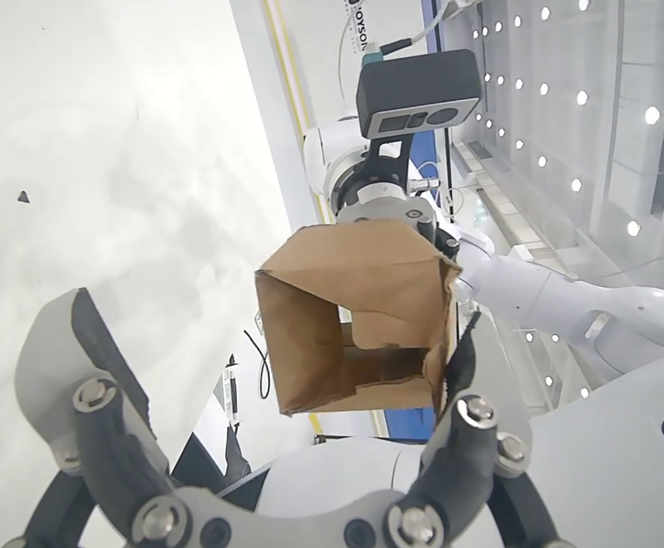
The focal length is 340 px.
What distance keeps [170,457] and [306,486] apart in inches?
7.46

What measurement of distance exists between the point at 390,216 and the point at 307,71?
2.951m

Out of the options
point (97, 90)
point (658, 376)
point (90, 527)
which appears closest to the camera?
point (90, 527)

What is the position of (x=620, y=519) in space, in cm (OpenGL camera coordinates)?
(23.0, -19.2, -25.9)

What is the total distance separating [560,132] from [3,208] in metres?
7.127

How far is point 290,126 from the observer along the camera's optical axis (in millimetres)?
2915

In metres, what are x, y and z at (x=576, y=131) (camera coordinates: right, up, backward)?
(3.673, 2.144, -5.454)

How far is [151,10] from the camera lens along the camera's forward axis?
0.353 meters

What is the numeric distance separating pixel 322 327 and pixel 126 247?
21.8 centimetres

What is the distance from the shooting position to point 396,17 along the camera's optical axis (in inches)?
97.70

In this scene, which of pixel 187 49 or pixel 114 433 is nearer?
pixel 114 433

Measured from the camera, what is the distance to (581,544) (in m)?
0.263

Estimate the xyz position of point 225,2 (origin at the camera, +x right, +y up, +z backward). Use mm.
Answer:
(-169, 439, -539)

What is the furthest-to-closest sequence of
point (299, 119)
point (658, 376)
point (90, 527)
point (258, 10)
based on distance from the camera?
point (299, 119) → point (258, 10) → point (658, 376) → point (90, 527)

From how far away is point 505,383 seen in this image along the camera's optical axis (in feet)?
0.311

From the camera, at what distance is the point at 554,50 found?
5536 mm

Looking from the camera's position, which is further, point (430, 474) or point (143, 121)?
point (143, 121)

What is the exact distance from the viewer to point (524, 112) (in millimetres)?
6510

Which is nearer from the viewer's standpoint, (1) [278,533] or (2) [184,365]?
(1) [278,533]

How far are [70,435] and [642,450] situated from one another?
406 millimetres

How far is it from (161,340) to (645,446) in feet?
1.459

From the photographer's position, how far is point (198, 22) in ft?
1.471

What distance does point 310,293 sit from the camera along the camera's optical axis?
168 mm
